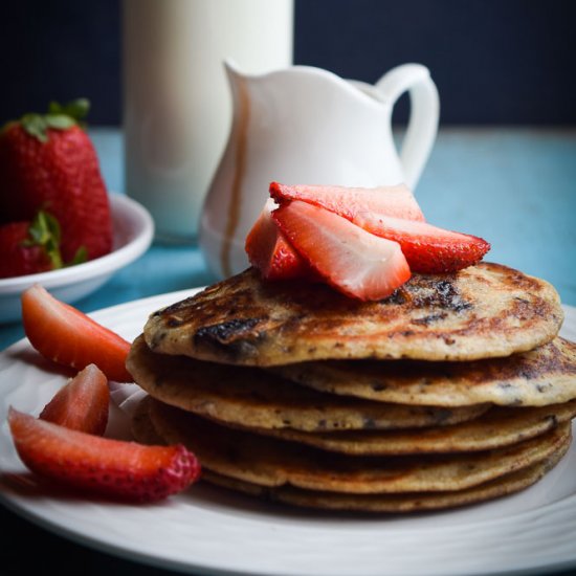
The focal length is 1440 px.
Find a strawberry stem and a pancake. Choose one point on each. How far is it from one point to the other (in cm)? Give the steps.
Strawberry stem: pixel (56, 118), depth ≈ 51.2 cm
Pancake: pixel (361, 326), depth ≈ 32.8 cm
Offset across the image ≈ 12.1 cm
Depth offset = 51.2 - 32.8 = 18.4 cm
Total distance = √(offset across the image² + depth offset²) = √(12.1² + 18.4²) = 22.0 cm
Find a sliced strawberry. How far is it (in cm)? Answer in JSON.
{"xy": [101, 460], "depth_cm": 31.9}
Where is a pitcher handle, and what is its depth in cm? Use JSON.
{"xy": [417, 115], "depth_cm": 53.4}
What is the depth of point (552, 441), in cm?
34.1
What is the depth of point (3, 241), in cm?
48.1
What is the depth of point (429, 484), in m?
0.323
